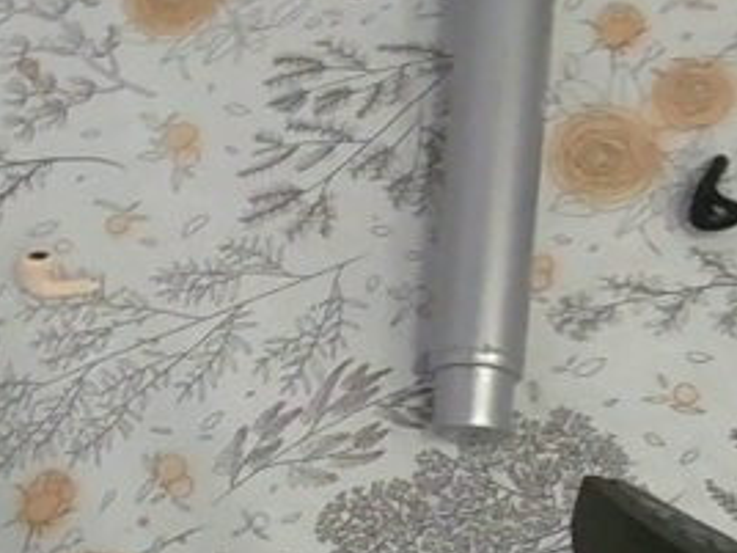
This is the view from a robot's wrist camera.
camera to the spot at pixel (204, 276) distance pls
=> 43.0cm.
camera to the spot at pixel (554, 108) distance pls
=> 45.1cm.
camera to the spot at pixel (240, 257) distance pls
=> 43.3cm.
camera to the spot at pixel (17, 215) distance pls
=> 44.5cm.
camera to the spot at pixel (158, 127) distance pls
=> 45.7cm.
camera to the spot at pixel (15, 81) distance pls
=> 46.9cm.
